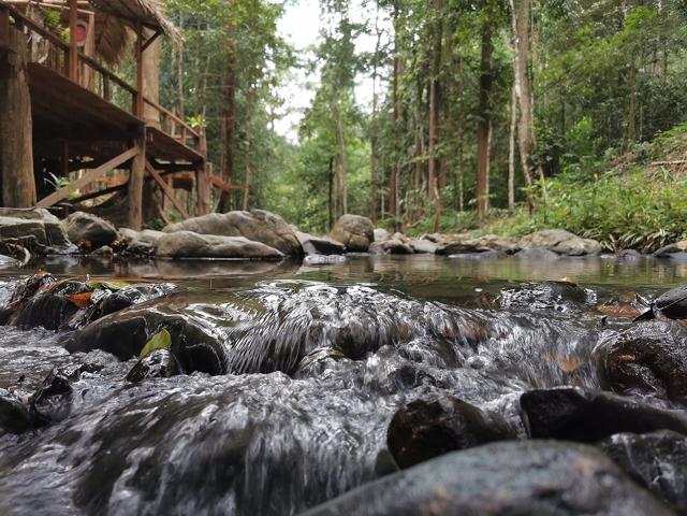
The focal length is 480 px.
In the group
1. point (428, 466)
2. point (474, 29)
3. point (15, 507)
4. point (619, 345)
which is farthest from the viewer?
point (474, 29)

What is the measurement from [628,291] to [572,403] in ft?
9.43

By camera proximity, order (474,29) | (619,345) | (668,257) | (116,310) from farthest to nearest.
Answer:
1. (474,29)
2. (668,257)
3. (116,310)
4. (619,345)

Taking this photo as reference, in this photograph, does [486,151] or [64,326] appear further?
[486,151]

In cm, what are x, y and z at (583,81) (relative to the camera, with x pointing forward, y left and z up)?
(1745, -879, 647)

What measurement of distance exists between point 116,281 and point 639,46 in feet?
56.8

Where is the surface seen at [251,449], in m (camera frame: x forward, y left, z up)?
(1.54, 0.30, -0.62)

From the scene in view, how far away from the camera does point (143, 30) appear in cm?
1131

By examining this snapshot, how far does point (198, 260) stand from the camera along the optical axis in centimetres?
791

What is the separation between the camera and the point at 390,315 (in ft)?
9.91

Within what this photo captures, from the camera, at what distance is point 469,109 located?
16.1 metres

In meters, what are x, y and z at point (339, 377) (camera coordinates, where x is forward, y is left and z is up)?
(2.28, 0.02, -0.57)

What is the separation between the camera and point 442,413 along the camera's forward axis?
4.25 ft

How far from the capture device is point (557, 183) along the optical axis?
12258 mm

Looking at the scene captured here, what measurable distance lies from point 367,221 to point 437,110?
18.6 feet

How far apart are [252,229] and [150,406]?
27.5ft

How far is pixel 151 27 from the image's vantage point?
34.7 ft

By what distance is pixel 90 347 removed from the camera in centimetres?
284

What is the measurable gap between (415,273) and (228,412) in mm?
4361

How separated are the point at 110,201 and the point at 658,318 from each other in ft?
44.1

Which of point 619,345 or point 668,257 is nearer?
point 619,345

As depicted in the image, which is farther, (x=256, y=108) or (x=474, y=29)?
(x=256, y=108)

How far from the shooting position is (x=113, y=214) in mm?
12594
